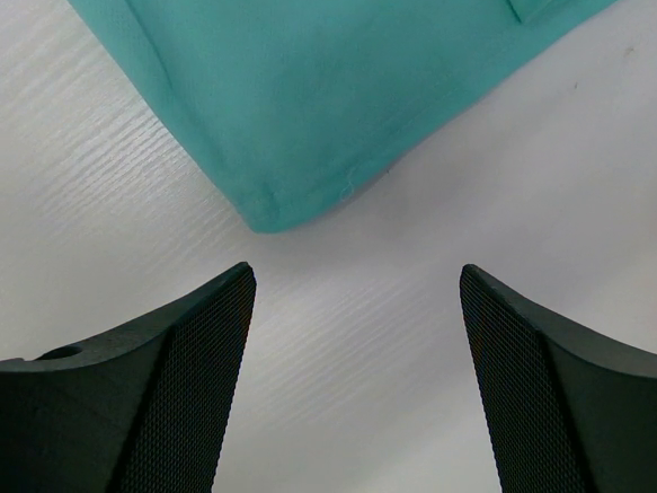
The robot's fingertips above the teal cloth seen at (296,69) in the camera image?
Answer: No
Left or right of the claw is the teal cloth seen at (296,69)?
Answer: Left
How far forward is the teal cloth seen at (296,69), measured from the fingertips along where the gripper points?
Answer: About 0.075 metres
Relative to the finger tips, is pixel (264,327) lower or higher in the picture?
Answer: Lower
